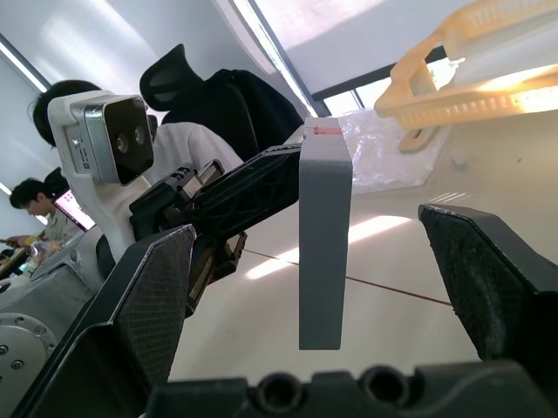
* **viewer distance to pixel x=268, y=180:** 6.0 in
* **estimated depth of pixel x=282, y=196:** 6.1 in
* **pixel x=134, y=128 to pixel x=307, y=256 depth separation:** 2.5 in
